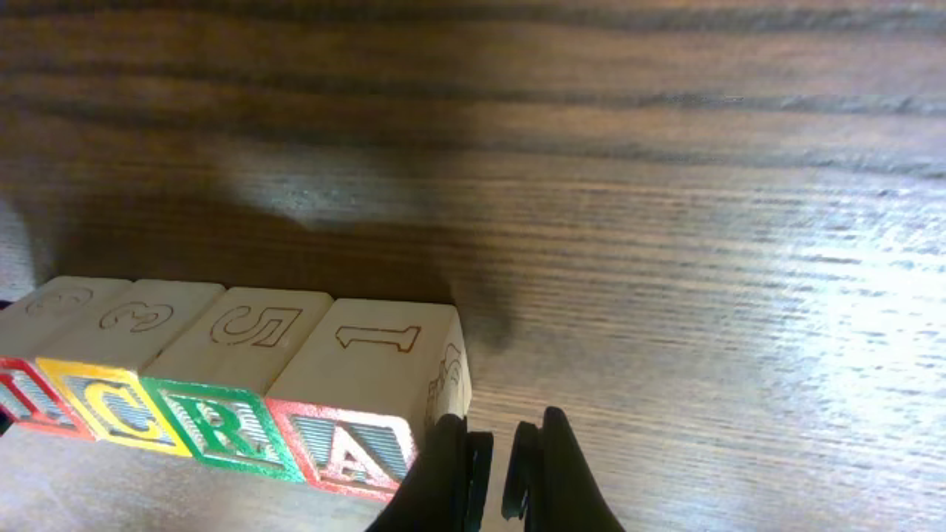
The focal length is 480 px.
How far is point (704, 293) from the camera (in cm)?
9.0
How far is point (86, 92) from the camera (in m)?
0.099
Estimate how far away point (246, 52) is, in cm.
8.5
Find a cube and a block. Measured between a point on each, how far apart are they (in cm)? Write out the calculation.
Cube: at (93, 361), depth ≈ 10.2 cm
Block: at (373, 382), depth ≈ 9.0 cm
Gap across the image ≈ 6.2 cm
Depth gap = 10.2 - 9.0 = 1.2 cm
Total distance = √(gap across the image² + depth gap²) = √(6.2² + 1.2²) = 6.3 cm
